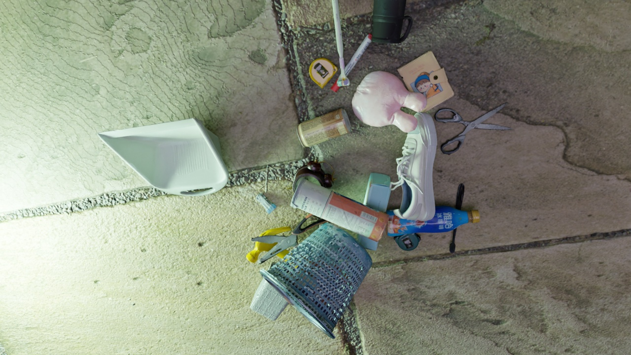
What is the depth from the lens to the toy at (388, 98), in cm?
98.5
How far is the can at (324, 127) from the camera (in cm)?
103.4
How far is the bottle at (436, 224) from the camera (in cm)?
108.2
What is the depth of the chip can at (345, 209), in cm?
102.2
